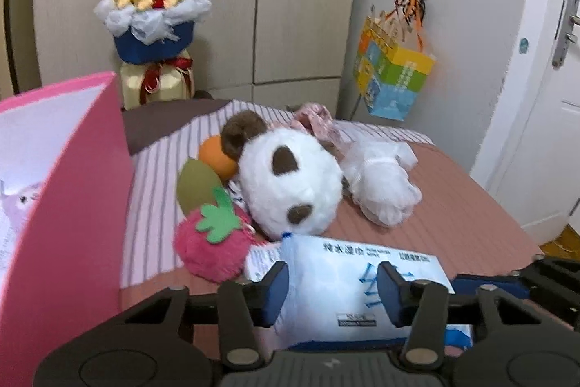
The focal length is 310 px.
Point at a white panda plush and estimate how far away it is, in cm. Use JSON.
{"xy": [291, 181], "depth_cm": 19.7}
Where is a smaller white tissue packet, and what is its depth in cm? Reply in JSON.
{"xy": [332, 309], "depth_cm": 15.2}
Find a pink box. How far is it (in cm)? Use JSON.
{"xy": [73, 148], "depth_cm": 12.1}
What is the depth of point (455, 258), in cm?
24.5
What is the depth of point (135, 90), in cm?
57.7
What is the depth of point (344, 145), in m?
0.270
